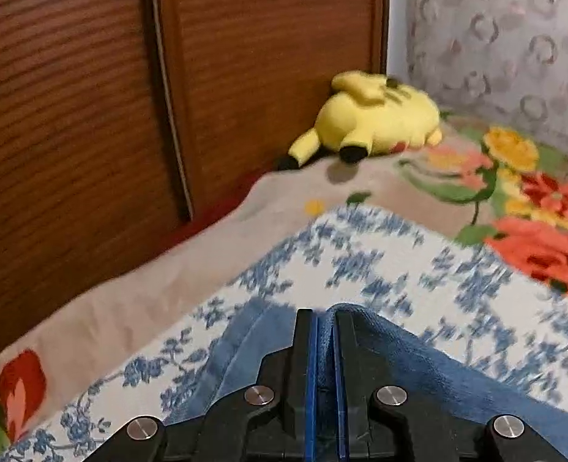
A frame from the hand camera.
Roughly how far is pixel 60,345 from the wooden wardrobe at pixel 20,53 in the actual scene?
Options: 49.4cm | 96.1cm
49.4cm
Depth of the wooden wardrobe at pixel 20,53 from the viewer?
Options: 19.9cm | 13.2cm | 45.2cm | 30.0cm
45.2cm
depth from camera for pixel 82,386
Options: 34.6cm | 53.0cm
53.0cm
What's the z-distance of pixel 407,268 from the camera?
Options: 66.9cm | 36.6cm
36.6cm
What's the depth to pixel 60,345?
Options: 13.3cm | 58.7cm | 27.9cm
58.7cm
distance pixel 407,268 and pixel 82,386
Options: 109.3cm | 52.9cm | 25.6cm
52.9cm
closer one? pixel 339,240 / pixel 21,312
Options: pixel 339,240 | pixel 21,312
pixel 339,240
